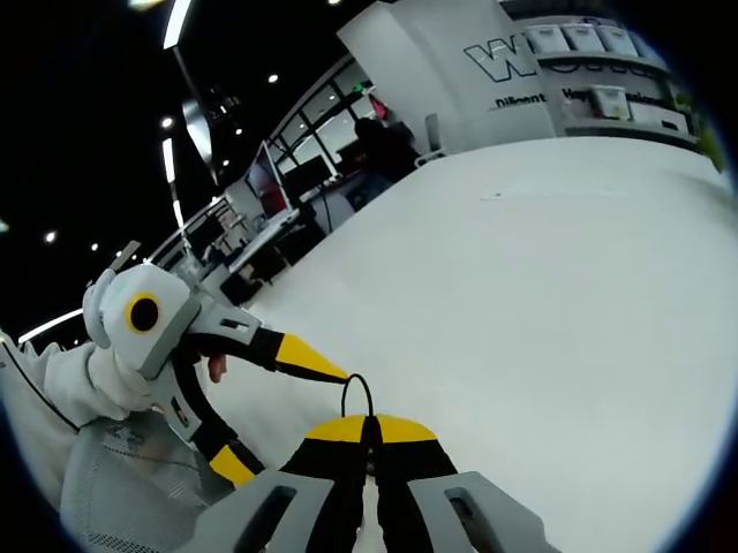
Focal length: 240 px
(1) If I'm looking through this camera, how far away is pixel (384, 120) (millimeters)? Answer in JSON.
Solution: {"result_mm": 2053}
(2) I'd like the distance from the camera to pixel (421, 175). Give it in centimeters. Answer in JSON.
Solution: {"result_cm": 82.5}
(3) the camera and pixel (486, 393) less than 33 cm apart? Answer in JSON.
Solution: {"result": true}
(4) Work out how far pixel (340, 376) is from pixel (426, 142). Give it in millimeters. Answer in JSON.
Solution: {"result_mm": 2531}
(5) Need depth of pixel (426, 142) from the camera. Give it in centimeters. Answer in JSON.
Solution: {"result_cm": 205.0}
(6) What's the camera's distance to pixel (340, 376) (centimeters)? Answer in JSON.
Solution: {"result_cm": 14.5}
